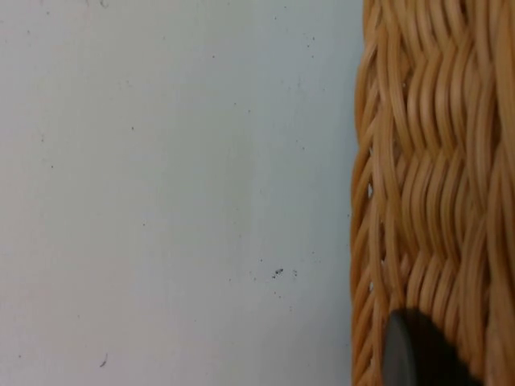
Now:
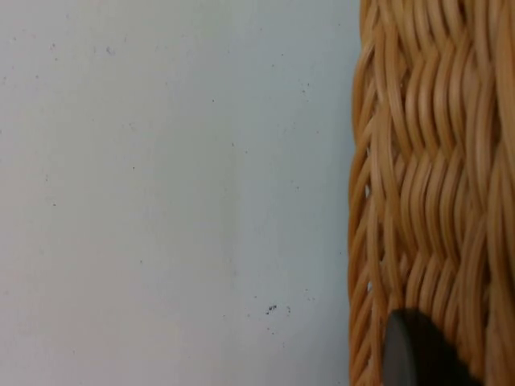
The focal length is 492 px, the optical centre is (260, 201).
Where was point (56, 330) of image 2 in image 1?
[62, 297]
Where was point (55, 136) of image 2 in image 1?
[52, 100]
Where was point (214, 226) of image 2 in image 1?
[218, 192]
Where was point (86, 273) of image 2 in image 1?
[89, 239]
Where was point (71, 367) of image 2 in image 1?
[78, 334]
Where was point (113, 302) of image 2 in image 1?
[118, 269]
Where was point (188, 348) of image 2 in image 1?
[195, 314]
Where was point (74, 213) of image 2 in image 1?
[75, 179]
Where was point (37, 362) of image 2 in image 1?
[43, 329]
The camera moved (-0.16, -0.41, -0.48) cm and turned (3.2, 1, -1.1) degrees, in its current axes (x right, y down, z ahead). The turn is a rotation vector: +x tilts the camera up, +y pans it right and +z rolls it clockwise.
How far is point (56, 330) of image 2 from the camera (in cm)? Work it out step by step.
In image 1: (62, 297)
Lens distortion: small
With the camera's turn undone = (62, 297) rotated by (-3.2, -1, 1.1) degrees = (47, 323)
Disparity in x = 47 - 56 = -9 px, too small to triangulate
Depth by eye ≈ 20.4 cm
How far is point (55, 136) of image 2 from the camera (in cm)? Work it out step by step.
In image 1: (52, 100)
Lens distortion: small
With the camera's turn undone = (52, 100) rotated by (-3.2, -1, 1.1) degrees = (46, 124)
Disparity in y = 124 - 136 = -12 px
Pixels from centre = 124 - 201 = -77 px
Depth = (focal length × move down - pixels from centre × move ahead) / disparity = (492 × (-0.41) - (-77) × (-0.48)) / (-12) = (-201.72 - 36.96) / (-12) = -238.68 / (-12) = 19.9 cm
